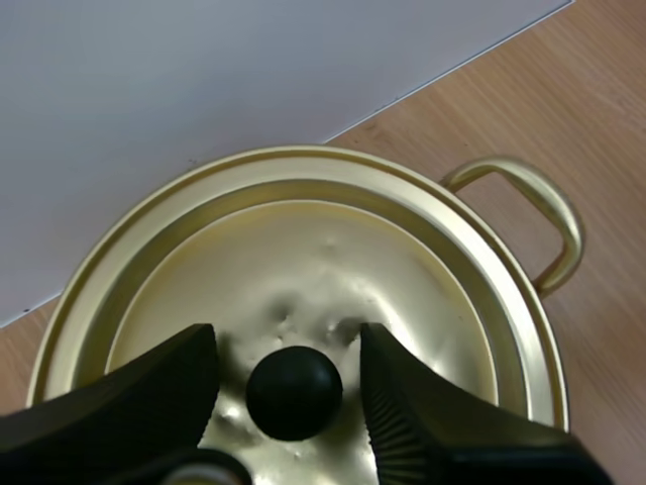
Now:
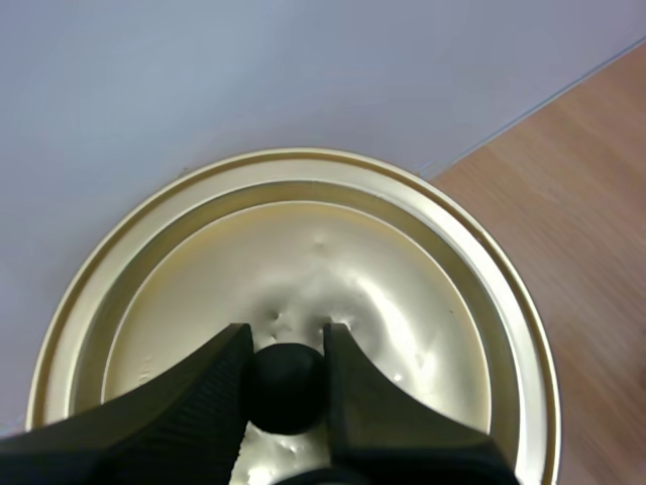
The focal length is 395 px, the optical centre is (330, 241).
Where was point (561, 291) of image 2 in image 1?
[621, 229]
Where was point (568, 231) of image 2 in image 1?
[633, 153]
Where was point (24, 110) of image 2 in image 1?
out of view
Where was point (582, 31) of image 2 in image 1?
out of view
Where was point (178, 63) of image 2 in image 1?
out of view
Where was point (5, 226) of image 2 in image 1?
out of view
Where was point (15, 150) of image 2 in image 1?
out of view
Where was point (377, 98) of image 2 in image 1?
out of view
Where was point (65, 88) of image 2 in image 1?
out of view
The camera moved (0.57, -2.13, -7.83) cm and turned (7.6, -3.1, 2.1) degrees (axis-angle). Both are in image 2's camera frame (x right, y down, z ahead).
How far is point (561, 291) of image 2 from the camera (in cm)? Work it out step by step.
Same point in image 1: (621, 229)
Lens distortion: small
With the camera's turn undone = (621, 229) rotated by (-7.6, 3.1, -2.1) degrees = (657, 271)
Parallax in x = 657 − 561 = 96 px
Pixels from centre = 657 − 330 = 327 px
Depth = (focal length × move right − pixels from centre × move ahead) ÷ parallax = (395 × 0.57 − 327 × (-7.83)) ÷ 96 = (225.15 − (-2560.41)) ÷ 96 = 2785.56 ÷ 96 = 29.0 cm
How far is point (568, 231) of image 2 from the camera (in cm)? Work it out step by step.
Same point in image 1: (633, 153)
Lens distortion: small
With the camera's turn undone = (633, 153) rotated by (-7.6, 3.1, -2.1) degrees = (658, 193)
Parallax in x = 658 − 568 = 90 px
Pixels from centre = 658 − 330 = 328 px
Depth = (focal length × move right − pixels from centre × move ahead) ÷ parallax = (395 × 0.57 − 328 × (-7.83)) ÷ 90 = (225.15 − (-2568.24)) ÷ 90 = 2793.39 ÷ 90 = 31.0 cm
